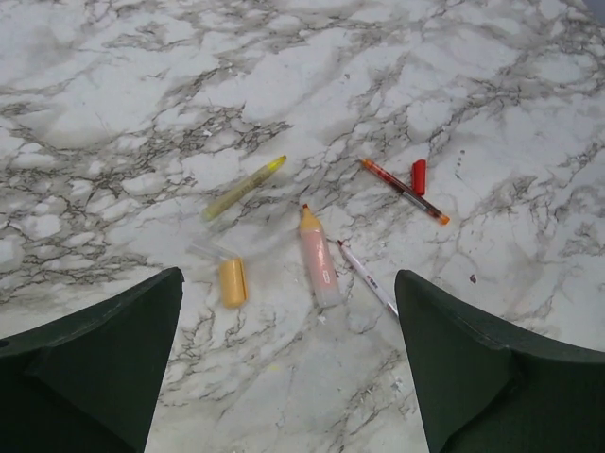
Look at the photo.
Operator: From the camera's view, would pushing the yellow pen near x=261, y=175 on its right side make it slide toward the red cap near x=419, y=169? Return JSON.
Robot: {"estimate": "no"}
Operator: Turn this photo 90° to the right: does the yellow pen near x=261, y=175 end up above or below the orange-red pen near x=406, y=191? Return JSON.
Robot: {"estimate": "above"}
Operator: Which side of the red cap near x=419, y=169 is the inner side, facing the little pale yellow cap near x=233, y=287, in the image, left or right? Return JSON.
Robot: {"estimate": "left"}
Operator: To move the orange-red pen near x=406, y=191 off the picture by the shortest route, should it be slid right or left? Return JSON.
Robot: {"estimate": "right"}
